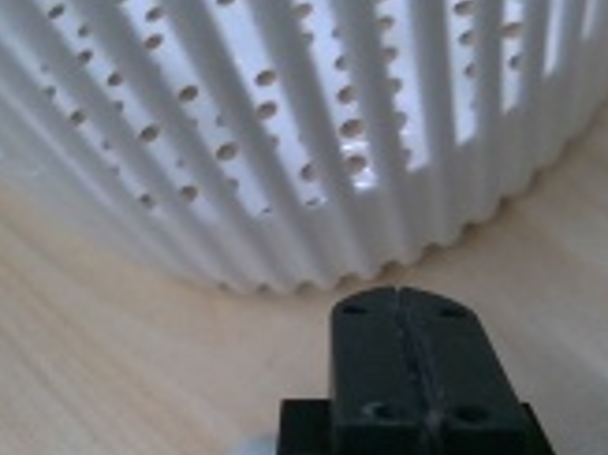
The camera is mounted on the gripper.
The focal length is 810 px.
(1) Determine whether the spot at (x=397, y=441) or the spot at (x=408, y=143) is closer to the camera. Answer in JSON.
Solution: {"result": "spot at (x=397, y=441)"}
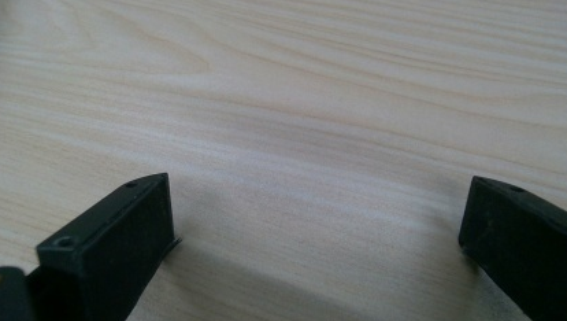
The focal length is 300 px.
(2) Determine whether the spot at (x=197, y=268) or the spot at (x=404, y=87) is closer to the camera. Answer in JSON.
Solution: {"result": "spot at (x=197, y=268)"}
